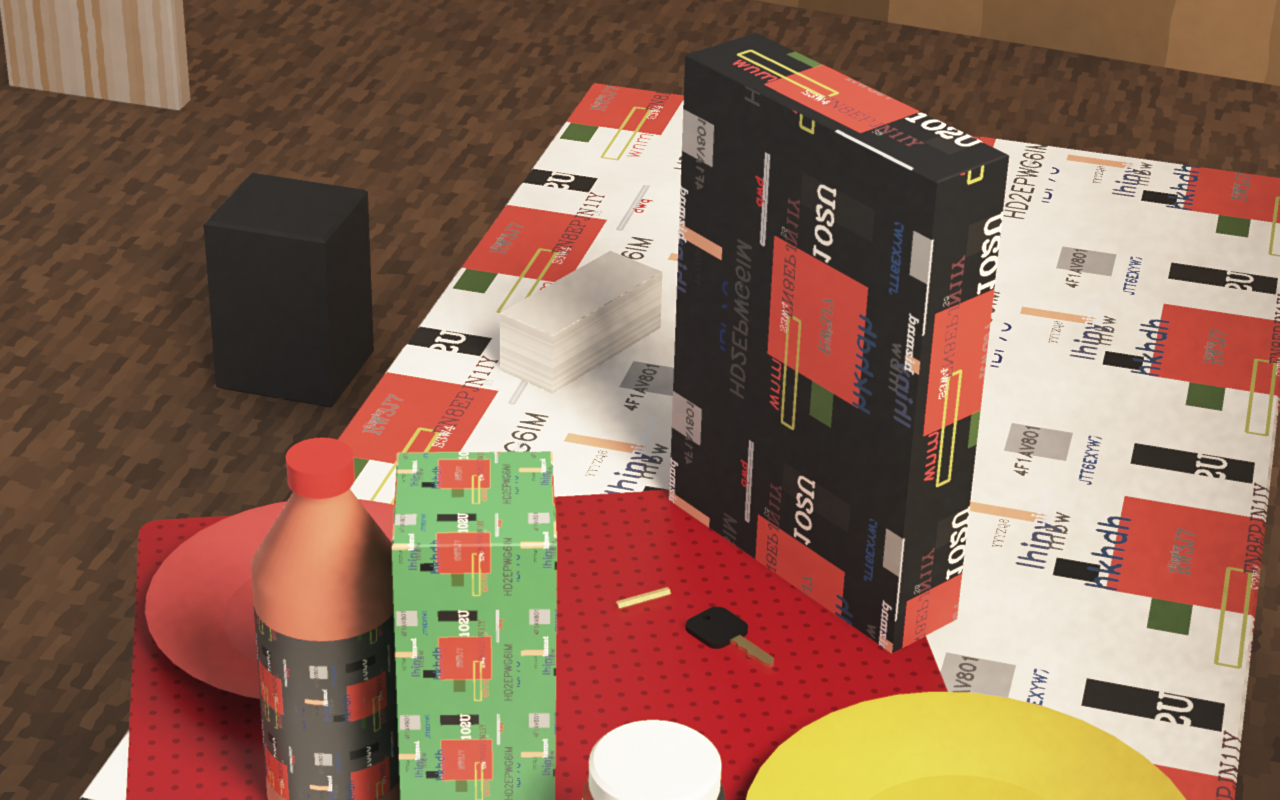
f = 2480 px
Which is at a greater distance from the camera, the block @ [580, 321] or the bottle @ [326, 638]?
the block
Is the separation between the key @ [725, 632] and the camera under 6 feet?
yes
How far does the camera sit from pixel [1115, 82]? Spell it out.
twelve feet
